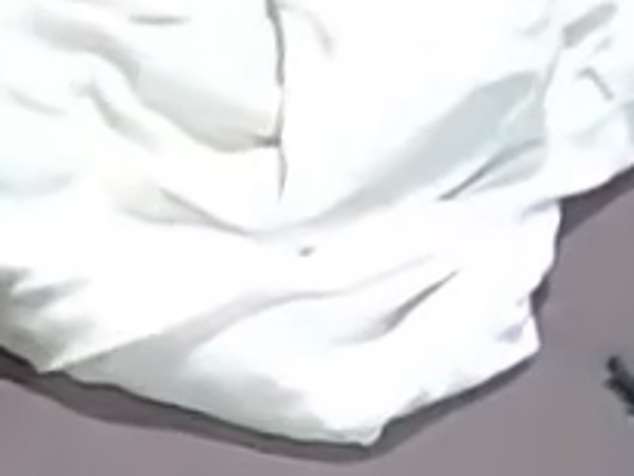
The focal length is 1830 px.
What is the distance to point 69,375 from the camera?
40.7 cm

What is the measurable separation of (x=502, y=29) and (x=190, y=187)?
82 mm

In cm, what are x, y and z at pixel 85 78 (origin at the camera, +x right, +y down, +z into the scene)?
(-5.7, -3.9, 44.8)

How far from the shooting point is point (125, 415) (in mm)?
406

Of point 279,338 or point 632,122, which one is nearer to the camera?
point 279,338

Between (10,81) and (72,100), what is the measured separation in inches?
0.72

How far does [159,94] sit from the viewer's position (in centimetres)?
44.2

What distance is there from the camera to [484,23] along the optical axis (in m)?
0.44

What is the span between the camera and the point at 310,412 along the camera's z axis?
0.39 meters

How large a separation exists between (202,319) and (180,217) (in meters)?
0.04

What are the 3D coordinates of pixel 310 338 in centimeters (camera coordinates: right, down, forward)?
(-0.1, 2.2, 39.9)

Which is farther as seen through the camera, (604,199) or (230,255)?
(604,199)

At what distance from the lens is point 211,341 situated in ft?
1.28

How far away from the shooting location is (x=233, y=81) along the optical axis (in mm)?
439

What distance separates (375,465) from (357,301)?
3.7 centimetres

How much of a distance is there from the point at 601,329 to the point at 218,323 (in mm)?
90

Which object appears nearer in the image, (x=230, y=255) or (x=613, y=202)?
(x=230, y=255)

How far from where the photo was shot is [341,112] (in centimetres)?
43.4

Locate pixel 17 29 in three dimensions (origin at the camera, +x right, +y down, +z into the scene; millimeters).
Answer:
(-75, -52, 458)

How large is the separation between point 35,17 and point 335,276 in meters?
0.11

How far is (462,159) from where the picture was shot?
0.43m
